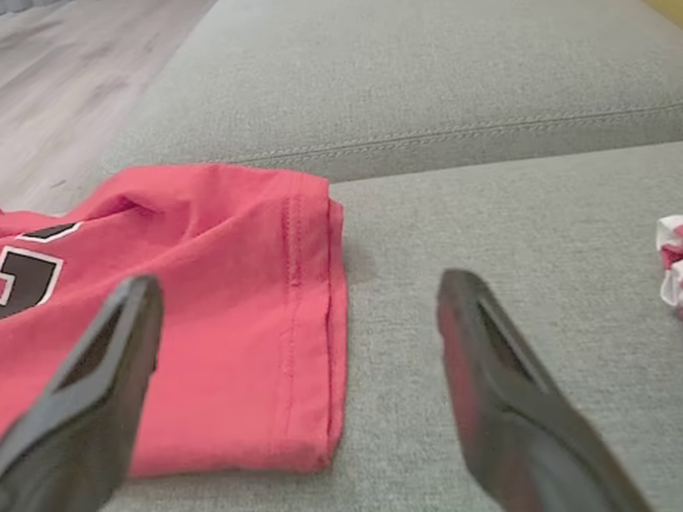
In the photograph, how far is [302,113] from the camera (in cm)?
56.4

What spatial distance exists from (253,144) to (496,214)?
276 mm

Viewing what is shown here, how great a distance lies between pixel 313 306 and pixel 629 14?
539 millimetres

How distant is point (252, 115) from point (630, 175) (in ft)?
1.055

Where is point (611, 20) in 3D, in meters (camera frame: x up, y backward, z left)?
(0.215, -0.639, -0.244)

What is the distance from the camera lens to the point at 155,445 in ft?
0.698

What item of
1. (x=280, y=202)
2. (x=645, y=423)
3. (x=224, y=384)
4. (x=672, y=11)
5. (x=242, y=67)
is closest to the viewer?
(x=645, y=423)

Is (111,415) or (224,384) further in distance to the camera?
(224,384)

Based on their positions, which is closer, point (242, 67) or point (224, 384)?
point (224, 384)

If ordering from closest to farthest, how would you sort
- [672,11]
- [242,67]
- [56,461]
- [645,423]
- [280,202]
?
1. [56,461]
2. [645,423]
3. [280,202]
4. [242,67]
5. [672,11]

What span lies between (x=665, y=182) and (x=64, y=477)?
1.095ft

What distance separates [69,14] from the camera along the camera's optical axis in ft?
10.201

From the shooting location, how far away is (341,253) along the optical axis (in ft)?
0.946

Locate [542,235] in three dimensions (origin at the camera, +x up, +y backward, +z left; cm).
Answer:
(0.9, -30.6, -8.6)

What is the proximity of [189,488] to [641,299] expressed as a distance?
0.561 ft

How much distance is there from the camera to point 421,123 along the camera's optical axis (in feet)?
1.769

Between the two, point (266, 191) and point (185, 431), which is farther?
point (266, 191)

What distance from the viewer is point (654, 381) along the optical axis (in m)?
0.220

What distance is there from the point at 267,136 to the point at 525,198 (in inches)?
10.68

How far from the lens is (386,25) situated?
670mm

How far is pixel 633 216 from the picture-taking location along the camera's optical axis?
0.311 m

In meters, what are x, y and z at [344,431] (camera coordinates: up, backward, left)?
(-0.055, -0.215, 0.000)

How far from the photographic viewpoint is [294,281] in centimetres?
28.0
